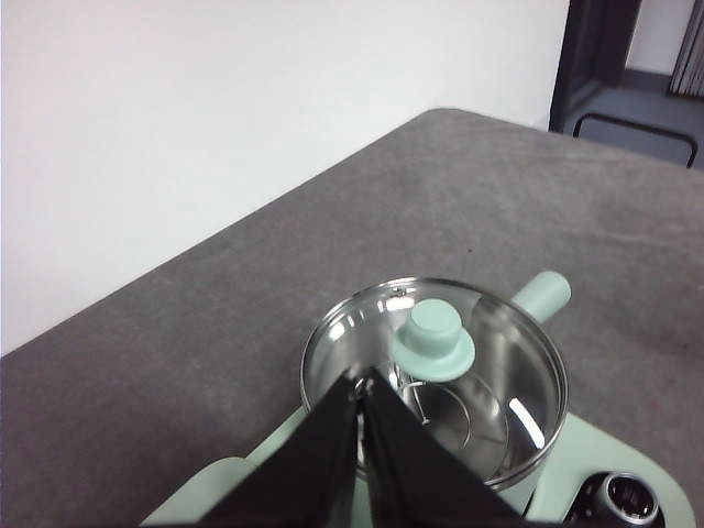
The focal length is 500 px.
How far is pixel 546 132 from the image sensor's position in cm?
86.8

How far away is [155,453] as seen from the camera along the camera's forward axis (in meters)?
0.42

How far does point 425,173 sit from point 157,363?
0.48m

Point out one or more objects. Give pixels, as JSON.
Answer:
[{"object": "glass lid", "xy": [435, 380]}]

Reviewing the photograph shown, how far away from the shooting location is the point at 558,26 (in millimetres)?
1278

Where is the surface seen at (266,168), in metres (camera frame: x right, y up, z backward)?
(-0.131, 0.134, -0.698)

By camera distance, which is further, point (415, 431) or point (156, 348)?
point (156, 348)

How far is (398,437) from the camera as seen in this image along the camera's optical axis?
0.09m

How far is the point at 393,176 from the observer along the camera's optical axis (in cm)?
77.1

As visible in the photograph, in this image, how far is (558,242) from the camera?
634mm

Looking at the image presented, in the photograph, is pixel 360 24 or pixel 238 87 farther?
pixel 360 24

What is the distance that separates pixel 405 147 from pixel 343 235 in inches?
10.45

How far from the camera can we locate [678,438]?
421 mm

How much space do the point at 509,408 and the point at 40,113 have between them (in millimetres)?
474

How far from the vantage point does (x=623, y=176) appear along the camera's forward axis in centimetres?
74.8

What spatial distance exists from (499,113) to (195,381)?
1005 millimetres

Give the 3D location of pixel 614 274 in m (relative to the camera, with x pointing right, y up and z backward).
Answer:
(0.295, -0.012, -0.583)

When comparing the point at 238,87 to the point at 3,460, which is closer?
the point at 3,460
